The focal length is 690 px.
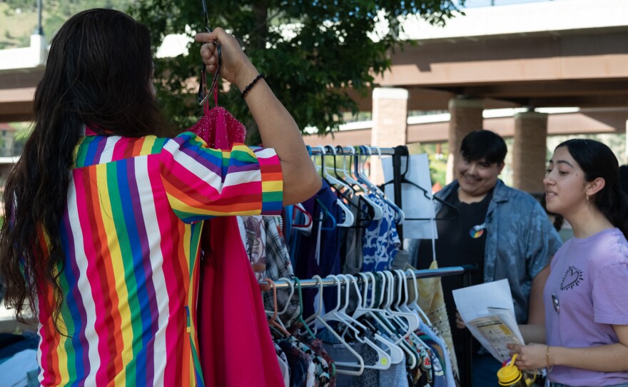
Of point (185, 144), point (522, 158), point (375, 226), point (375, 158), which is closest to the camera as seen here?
point (185, 144)

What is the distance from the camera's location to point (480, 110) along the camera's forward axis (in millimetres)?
21922

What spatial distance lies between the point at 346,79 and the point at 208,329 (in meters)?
5.17

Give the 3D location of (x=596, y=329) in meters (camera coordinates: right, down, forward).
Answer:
(1.10, 0.53, 2.67)

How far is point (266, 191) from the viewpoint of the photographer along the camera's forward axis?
5.52 ft

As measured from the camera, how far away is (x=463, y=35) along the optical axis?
16.4m

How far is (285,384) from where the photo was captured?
6.75 ft

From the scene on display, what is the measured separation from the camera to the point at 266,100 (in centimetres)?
179

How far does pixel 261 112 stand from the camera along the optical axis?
70.2 inches

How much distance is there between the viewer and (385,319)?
2820mm

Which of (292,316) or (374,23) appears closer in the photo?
(292,316)

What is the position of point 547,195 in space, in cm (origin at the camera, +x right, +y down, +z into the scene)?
(100, 1, 295)

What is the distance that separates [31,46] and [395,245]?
1774 cm

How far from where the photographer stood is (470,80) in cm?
1742

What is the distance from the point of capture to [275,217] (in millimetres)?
2773

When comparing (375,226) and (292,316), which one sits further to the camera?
(375,226)

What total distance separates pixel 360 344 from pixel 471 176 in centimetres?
167

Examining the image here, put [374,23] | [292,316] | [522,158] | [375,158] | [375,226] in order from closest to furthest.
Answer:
[292,316] < [375,226] < [374,23] < [375,158] < [522,158]

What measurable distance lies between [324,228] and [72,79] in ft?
5.14

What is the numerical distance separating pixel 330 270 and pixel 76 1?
18941 millimetres

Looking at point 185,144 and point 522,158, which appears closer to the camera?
point 185,144

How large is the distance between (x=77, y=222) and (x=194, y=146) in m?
0.35

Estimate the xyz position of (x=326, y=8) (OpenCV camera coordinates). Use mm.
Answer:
(117, -1733, 6465)
